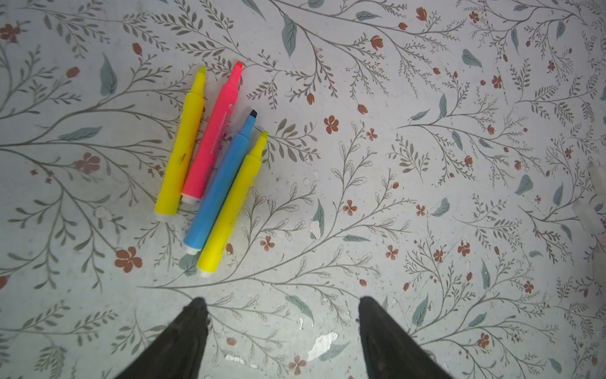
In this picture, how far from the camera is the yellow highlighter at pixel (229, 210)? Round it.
Around 17cm
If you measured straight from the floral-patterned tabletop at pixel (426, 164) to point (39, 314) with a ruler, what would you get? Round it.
Around 36cm
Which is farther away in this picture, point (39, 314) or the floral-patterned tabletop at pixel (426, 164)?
The floral-patterned tabletop at pixel (426, 164)
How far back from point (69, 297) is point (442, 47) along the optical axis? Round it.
Around 9cm
